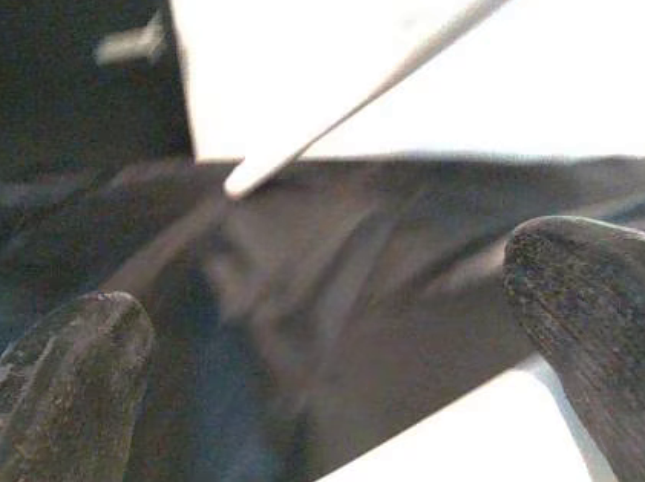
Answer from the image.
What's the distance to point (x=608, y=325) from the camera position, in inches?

approx. 3.1 inches

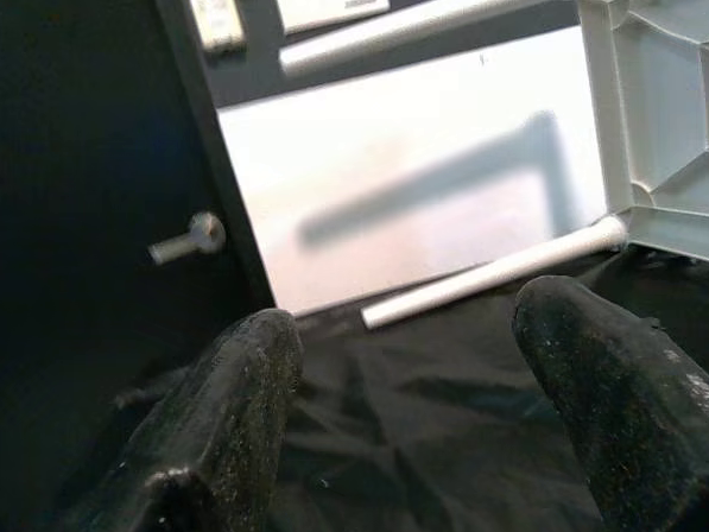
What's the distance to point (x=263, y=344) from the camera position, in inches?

approx. 3.2 inches

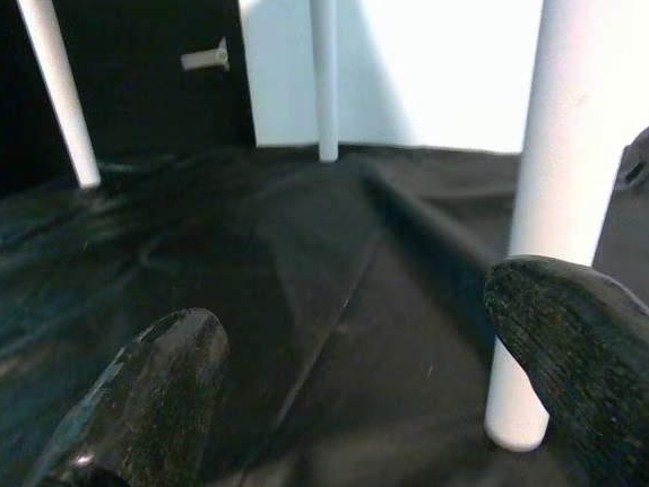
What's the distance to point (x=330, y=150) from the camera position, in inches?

approx. 27.5 inches

